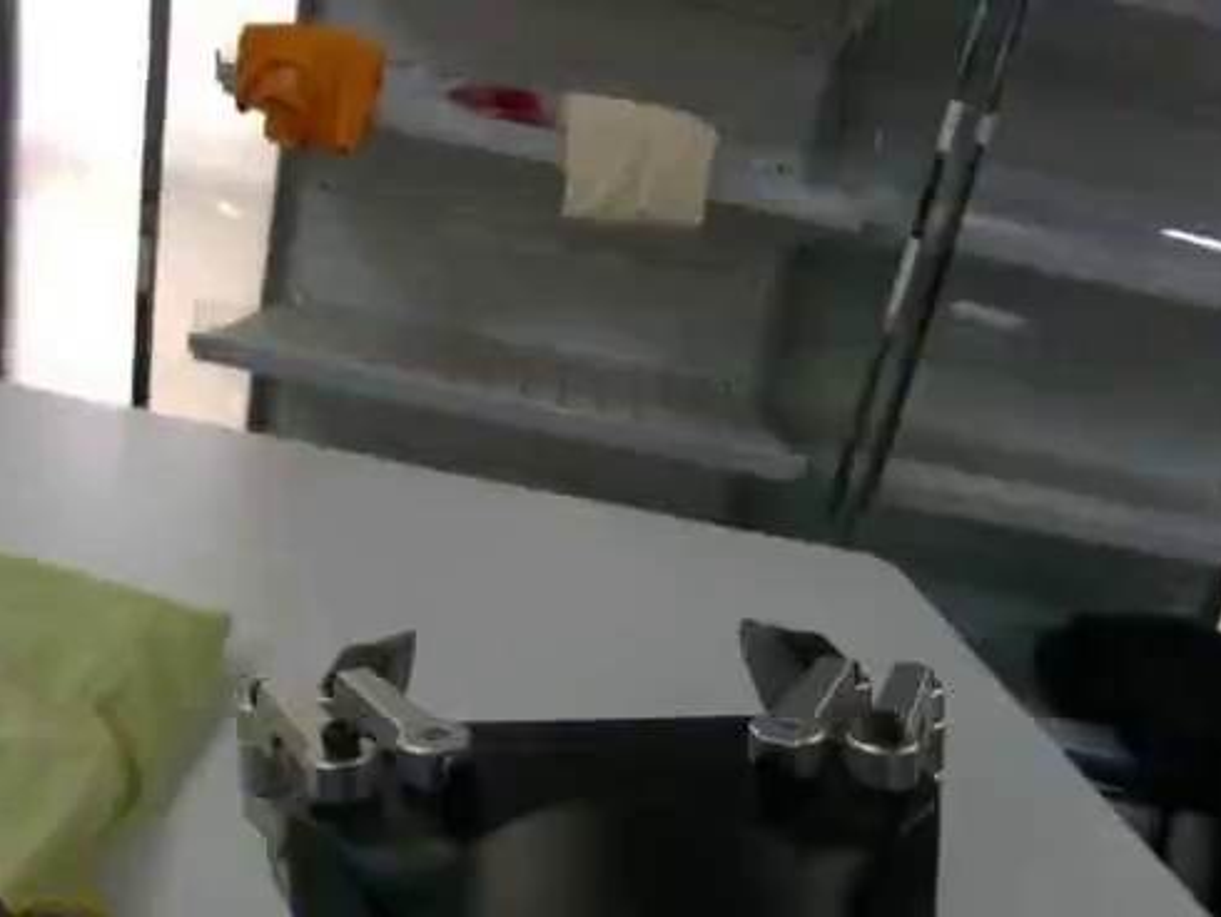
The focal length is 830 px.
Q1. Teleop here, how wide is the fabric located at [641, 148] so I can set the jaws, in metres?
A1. ~0.189 m.

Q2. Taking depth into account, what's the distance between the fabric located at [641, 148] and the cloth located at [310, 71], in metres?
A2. ~0.434 m.

